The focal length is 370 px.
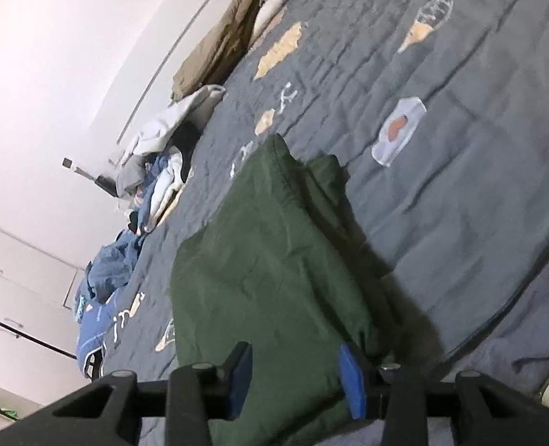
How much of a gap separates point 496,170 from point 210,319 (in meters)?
0.261

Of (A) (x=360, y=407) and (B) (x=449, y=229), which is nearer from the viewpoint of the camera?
(A) (x=360, y=407)

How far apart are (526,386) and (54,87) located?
2.352 meters

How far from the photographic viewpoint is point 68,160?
207.2 cm

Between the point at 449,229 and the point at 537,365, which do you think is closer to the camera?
the point at 537,365

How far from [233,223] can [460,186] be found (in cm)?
23.7

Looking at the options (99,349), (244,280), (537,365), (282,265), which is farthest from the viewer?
(99,349)

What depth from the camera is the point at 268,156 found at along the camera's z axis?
0.368m

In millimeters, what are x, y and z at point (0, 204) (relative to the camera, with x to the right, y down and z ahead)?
(-2040, -207, 2155)

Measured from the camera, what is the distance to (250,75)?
3.523ft

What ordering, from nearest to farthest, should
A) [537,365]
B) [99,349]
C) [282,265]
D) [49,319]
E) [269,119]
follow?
[537,365] → [282,265] → [269,119] → [99,349] → [49,319]

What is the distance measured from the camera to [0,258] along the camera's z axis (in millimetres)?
2102

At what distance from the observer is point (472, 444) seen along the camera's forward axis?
0.170ft

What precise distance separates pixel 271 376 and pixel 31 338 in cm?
232.9

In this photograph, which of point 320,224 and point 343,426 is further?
point 320,224

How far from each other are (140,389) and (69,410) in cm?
2.3

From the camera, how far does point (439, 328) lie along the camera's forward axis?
18.9cm

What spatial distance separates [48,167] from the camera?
2.076 m

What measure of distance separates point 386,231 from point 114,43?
6.522 feet

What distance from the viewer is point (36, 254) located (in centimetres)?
236.1

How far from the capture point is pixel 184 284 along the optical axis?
15.66 inches

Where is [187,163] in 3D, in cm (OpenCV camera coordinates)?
(-29.4, -20.3, 120.2)

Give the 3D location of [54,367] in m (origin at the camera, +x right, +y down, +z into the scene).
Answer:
(-1.395, 0.849, 1.846)
